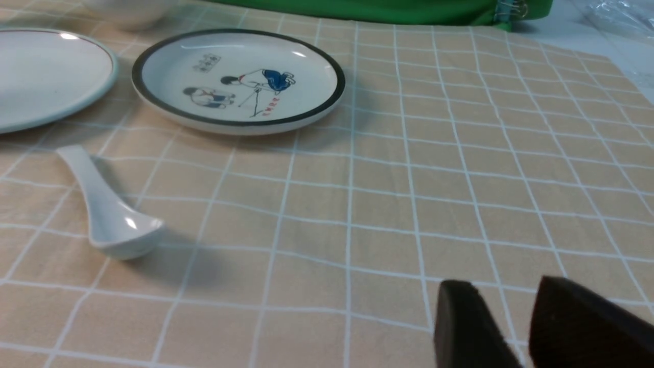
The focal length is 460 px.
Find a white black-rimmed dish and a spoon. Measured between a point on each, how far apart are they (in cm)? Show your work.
White black-rimmed dish: at (239, 82), depth ≈ 45.6 cm
Spoon: at (125, 231), depth ≈ 29.5 cm
Difference across the image ≈ 13.8 cm
Depth difference = 45.6 − 29.5 = 16.1 cm
Straight-line distance = √(difference across the image² + depth difference²) = √(13.8² + 16.1²) = 21.2 cm
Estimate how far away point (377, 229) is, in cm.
32.9
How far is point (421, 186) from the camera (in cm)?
37.2
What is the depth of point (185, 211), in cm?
31.9
